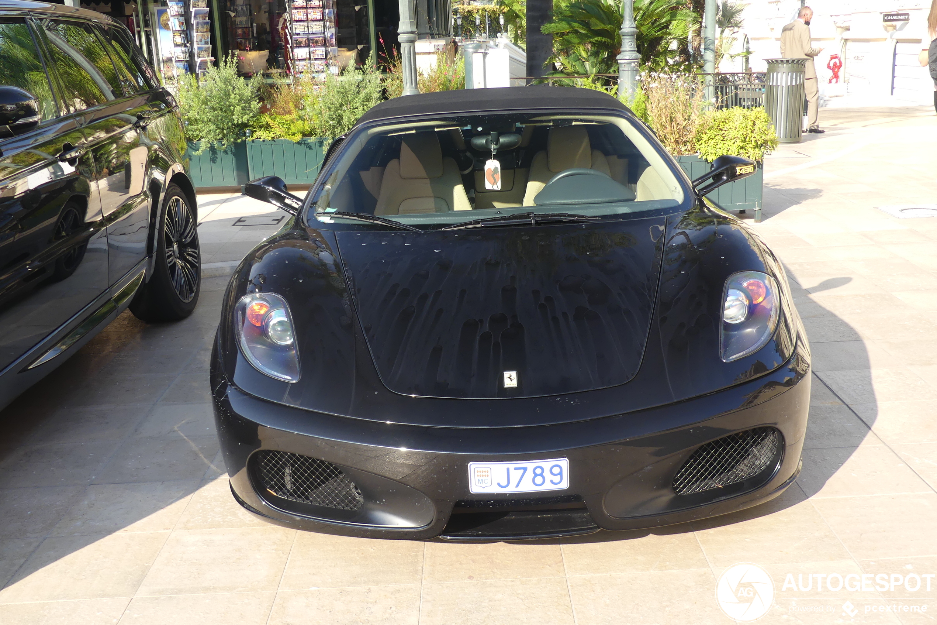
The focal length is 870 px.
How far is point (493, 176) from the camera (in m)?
4.039
